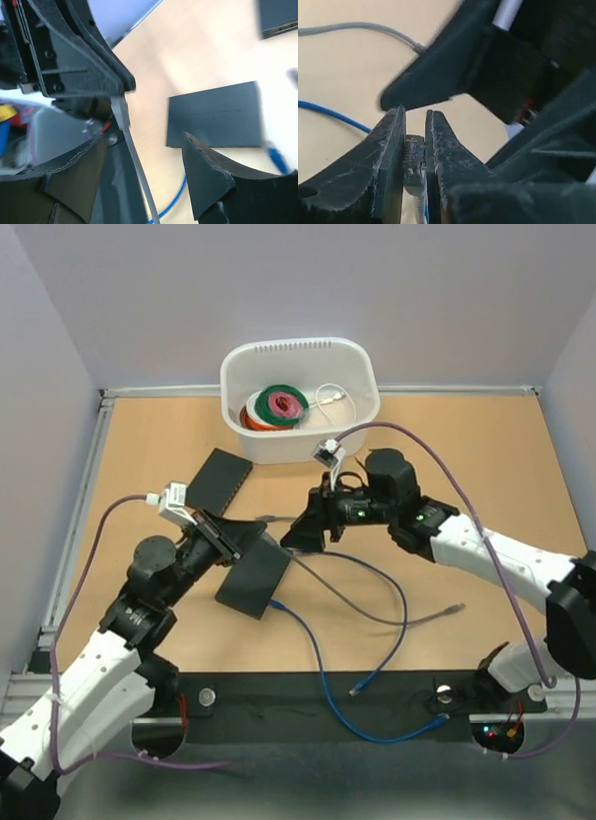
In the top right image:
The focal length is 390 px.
(1) Of point (558, 105) and point (450, 137), which sits deeper in the scene?
Solution: point (558, 105)
(2) Assess if point (520, 172) is at a larger distance from the camera than point (453, 42). Reply YES or NO.
Solution: NO
(3) Need to know if point (549, 34) is further from the camera than point (313, 73). Reply YES or NO.
Solution: NO
(4) What's the 3D distance point (520, 172) to point (313, 73)?
Solution: ~297 millimeters
(5) What is the true 3D distance from point (549, 34) to point (450, 137)?
Solution: ~137 millimeters
